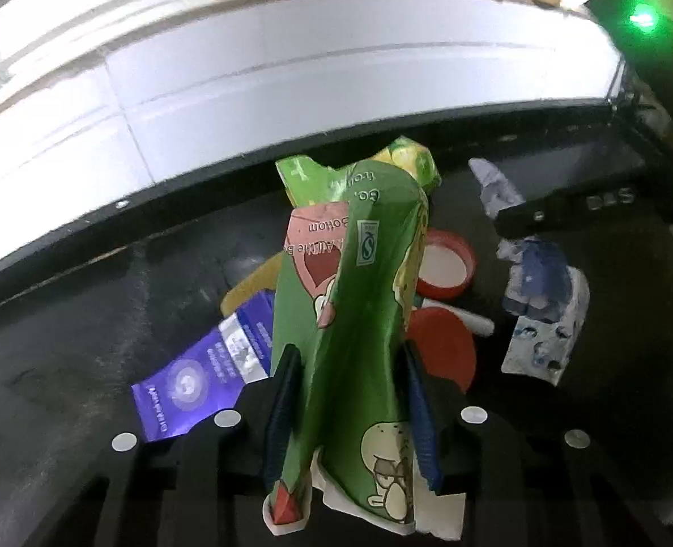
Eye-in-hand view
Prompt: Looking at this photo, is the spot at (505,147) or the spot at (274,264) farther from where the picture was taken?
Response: spot at (505,147)

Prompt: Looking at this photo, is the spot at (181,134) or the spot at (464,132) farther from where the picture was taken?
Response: spot at (464,132)

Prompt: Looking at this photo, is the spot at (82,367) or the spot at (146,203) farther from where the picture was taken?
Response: spot at (146,203)

